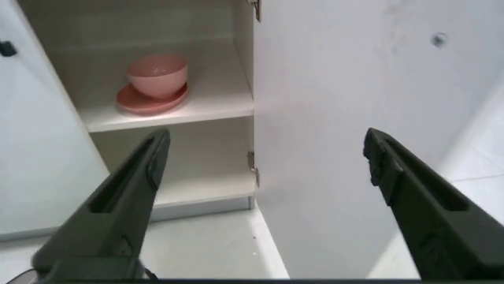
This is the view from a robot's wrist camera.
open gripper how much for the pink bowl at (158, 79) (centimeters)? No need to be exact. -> 12 centimeters
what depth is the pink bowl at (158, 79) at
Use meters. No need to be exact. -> 0.56 meters
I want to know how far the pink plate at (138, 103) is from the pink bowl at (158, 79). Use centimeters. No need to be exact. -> 8 centimeters
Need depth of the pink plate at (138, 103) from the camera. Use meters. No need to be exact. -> 0.58 meters
